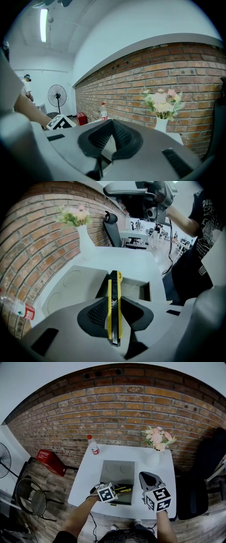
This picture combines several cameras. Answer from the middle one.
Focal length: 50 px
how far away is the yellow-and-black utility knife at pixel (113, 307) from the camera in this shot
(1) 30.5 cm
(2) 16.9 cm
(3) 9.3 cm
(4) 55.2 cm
(3)

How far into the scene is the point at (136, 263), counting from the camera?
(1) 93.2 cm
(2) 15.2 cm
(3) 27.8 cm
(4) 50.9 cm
(3)

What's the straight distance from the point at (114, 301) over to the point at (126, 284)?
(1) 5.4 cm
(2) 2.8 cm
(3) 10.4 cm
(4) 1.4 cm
(3)

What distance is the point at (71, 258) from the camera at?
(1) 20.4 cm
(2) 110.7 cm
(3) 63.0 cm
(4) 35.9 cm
(4)

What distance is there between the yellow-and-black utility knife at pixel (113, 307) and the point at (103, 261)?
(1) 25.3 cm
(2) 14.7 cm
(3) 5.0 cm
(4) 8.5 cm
(1)

